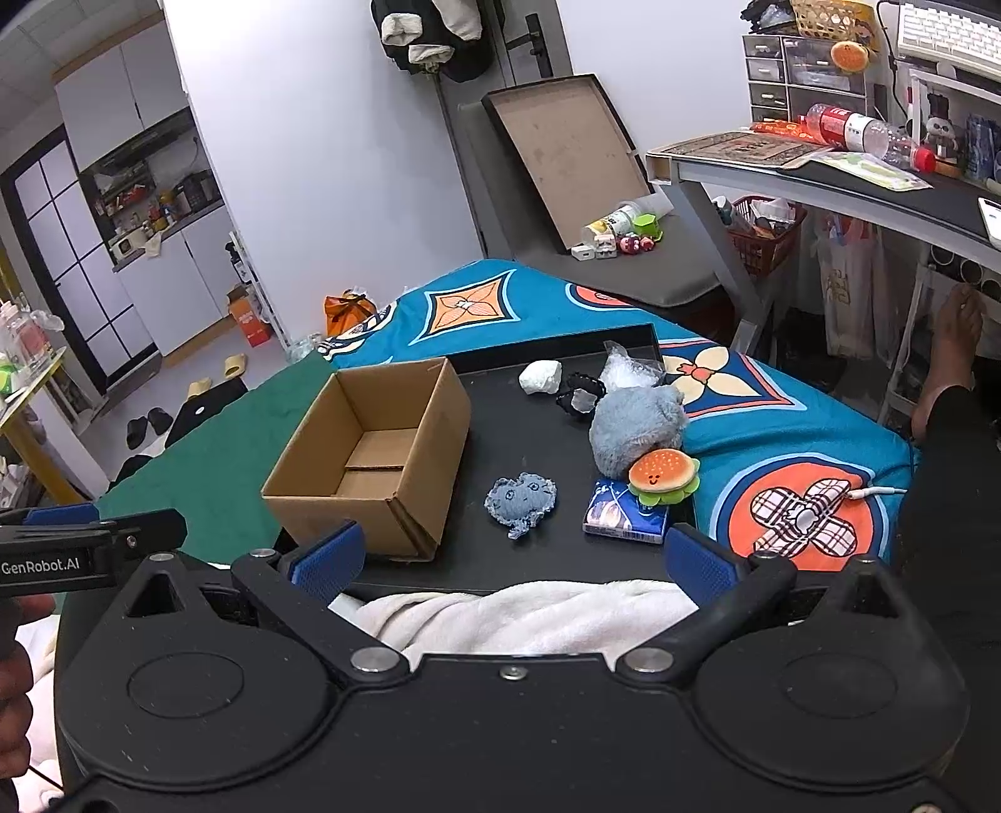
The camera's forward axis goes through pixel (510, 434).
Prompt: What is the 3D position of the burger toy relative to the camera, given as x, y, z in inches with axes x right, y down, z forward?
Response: [4.8, 2.1, 14.3]

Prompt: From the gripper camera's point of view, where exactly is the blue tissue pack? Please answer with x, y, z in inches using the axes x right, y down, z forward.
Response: [3.8, 3.5, 15.1]

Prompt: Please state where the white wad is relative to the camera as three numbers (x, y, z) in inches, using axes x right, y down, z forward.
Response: [1.2, -1.6, 21.4]

